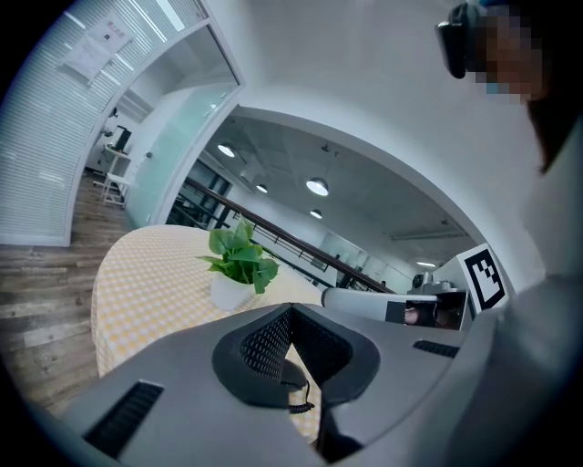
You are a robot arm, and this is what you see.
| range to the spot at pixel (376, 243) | 5.5 meters |
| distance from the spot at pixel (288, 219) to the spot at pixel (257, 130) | 3.8 meters |
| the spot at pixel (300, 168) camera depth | 4.7 meters |
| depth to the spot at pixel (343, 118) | 1.1 meters |
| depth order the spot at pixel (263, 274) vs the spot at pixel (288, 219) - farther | The spot at pixel (288, 219) |
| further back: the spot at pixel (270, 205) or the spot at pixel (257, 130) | The spot at pixel (270, 205) |
